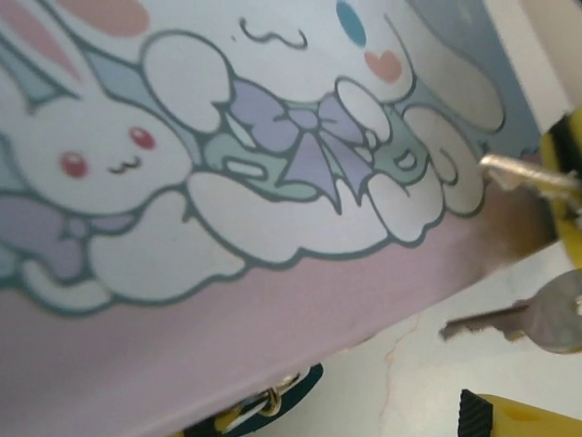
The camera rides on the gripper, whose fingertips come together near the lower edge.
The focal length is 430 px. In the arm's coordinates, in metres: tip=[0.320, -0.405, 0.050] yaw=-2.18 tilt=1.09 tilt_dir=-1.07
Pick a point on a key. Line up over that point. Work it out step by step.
Key: pixel (552, 318)
Where the gripper would land: (263, 427)
Offset right in the picture ≈ -0.001 m
Offset up in the picture ≈ 0.008 m
Picture right, in the arm's axes = (cos(yaw), sin(yaw)) = (cos(-2.18), sin(-2.18)) = (-0.572, -0.820)
Picture up, in the arm's axes = (-sin(yaw), cos(yaw)) = (0.820, -0.572)
Move = offset right × picture right + offset up × picture up = -0.001 × (-0.572, -0.820) + 0.008 × (0.820, -0.572) = (0.007, -0.004) m
Goal = tip + move = (0.320, -0.405) + (0.007, -0.004) = (0.327, -0.409) m
Length of the move = √(0.007² + (-0.004)²) = 0.008 m
Already lined up (within 0.02 m)? 0.008 < 0.02, so yes
